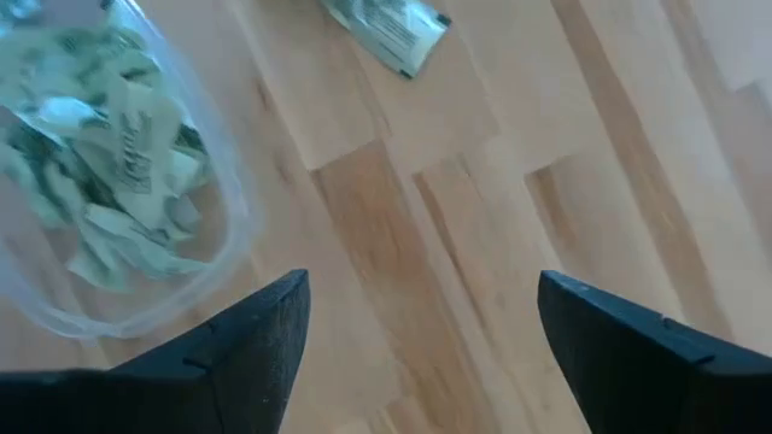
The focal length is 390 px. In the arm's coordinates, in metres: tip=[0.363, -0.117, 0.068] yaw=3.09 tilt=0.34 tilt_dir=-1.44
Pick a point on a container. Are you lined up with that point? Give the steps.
Container: pixel (85, 312)
Spot straight below the gripper: (426, 253)
Gap right in the image ≈ -0.170 m
Gap up in the image ≈ -0.031 m
Image right, in the arm's axes = (cos(yaw), sin(yaw)) = (cos(3.09), sin(3.09)) = (-0.999, 0.052)
Image up, in the arm's axes = (-sin(yaw), cos(yaw)) = (-0.052, -0.999)
Move = gap right · image right + gap up · image up = -0.170 · (-0.999, 0.052) + (-0.031) · (-0.052, -0.999) = (0.171, 0.022) m
New position = tip + move = (0.363, -0.117) + (0.171, 0.022) = (0.534, -0.095) m
Distance to move = √(0.171² + 0.022²) = 0.172 m
Lined up (within 0.02 m)? 0.172 ≥ 0.02, so no
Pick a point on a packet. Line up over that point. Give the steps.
Packet: pixel (398, 28)
Spot straight below the gripper: (426, 253)
Gap right in the image ≈ -0.013 m
Gap up in the image ≈ 0.102 m
Image right, in the arm's axes = (cos(yaw), sin(yaw)) = (cos(3.09), sin(3.09)) = (-0.999, 0.052)
Image up, in the arm's axes = (-sin(yaw), cos(yaw)) = (-0.052, -0.999)
Move = gap right · image right + gap up · image up = -0.013 · (-0.999, 0.052) + 0.102 · (-0.052, -0.999) = (0.008, -0.103) m
New position = tip + move = (0.363, -0.117) + (0.008, -0.103) = (0.371, -0.220) m
Distance to move = √(0.008² + (-0.103)²) = 0.103 m
Lined up to begin with (within 0.02 m)? 0.103 ≥ 0.02, so no
